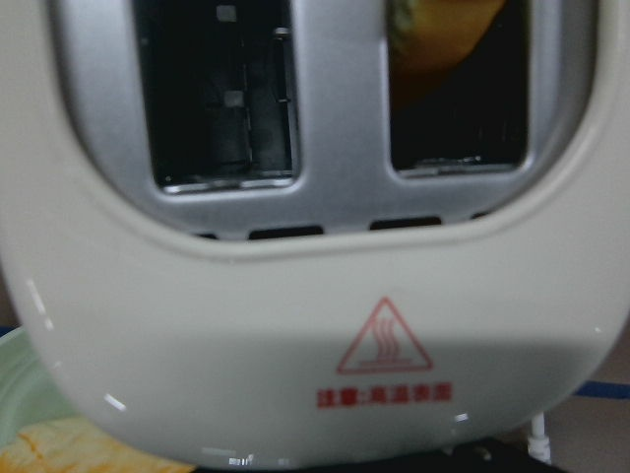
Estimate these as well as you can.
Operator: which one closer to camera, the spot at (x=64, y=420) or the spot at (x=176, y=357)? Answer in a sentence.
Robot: The spot at (x=176, y=357) is closer.
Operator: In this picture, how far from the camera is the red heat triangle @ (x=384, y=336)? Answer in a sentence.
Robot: It's roughly 0.082 m from the lens.
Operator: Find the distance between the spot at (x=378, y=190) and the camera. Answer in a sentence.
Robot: The camera is 0.082 m from the spot at (x=378, y=190).
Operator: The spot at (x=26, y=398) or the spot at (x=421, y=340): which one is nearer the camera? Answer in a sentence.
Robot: I'd say the spot at (x=421, y=340).
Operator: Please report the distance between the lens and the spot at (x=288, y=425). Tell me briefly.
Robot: Somewhere near 0.084 m.
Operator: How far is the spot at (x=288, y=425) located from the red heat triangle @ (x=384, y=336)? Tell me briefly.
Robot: approx 0.024 m
